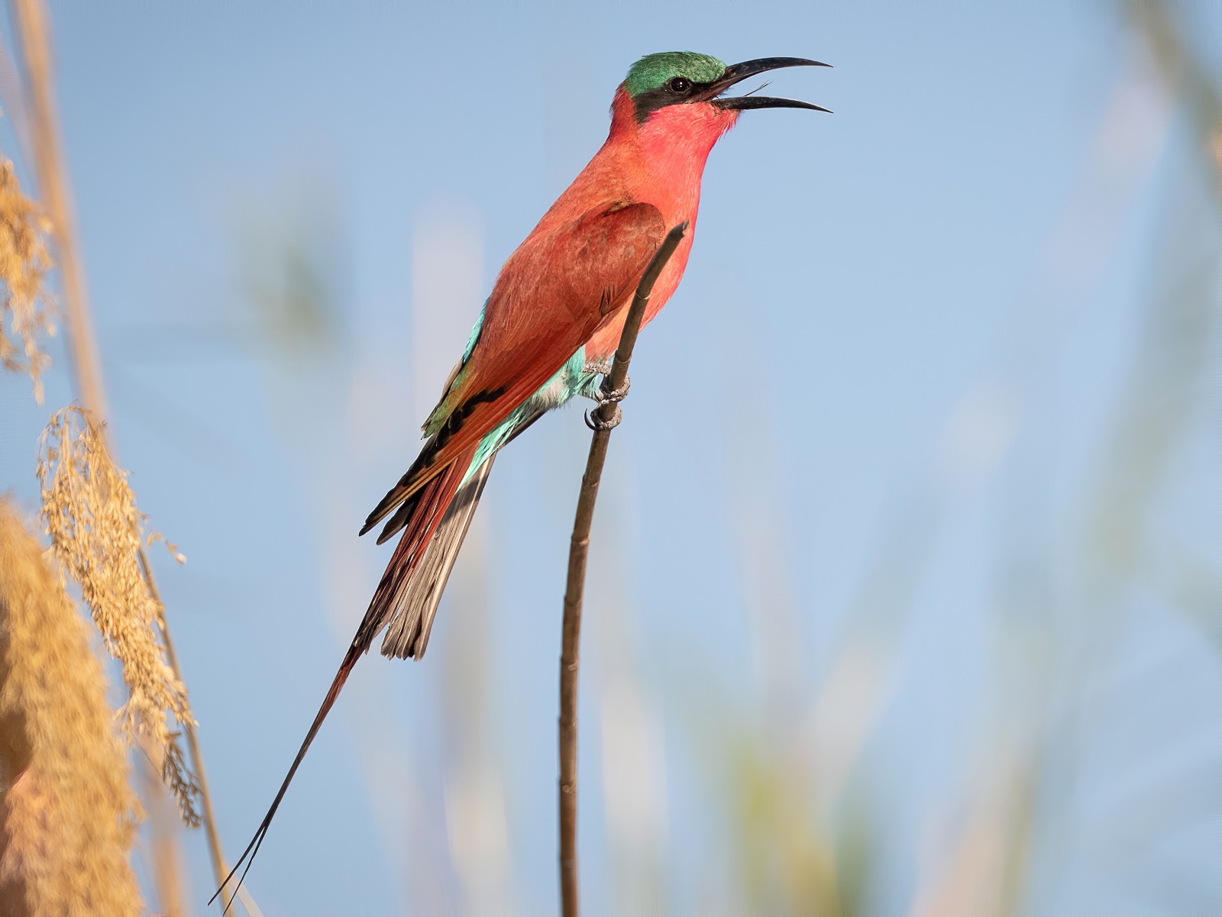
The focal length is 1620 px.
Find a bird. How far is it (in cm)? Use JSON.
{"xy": [551, 332], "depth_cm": 52.2}
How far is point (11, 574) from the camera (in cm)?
36.2
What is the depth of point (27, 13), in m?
0.453
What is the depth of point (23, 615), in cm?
36.0
